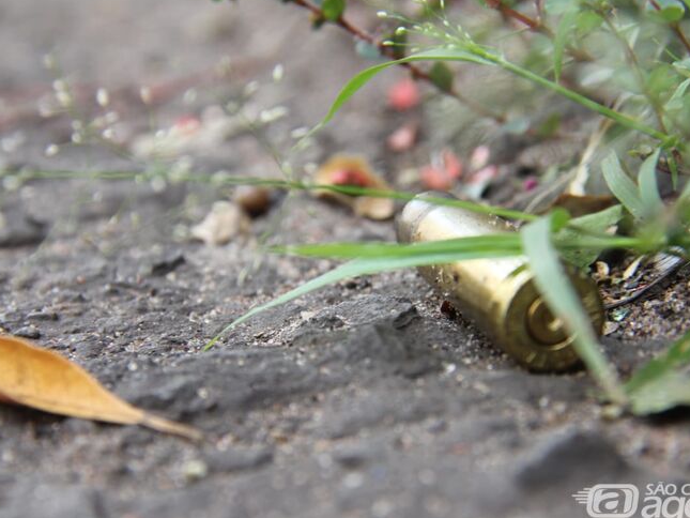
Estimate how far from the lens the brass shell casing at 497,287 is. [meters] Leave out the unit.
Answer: 0.120
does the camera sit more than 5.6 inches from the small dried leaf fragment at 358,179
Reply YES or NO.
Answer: YES
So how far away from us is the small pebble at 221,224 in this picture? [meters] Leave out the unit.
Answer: 0.181
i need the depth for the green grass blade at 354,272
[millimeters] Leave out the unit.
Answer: 116
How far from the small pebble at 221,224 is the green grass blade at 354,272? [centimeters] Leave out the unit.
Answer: 6.7
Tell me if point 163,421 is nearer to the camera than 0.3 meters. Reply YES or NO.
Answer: YES
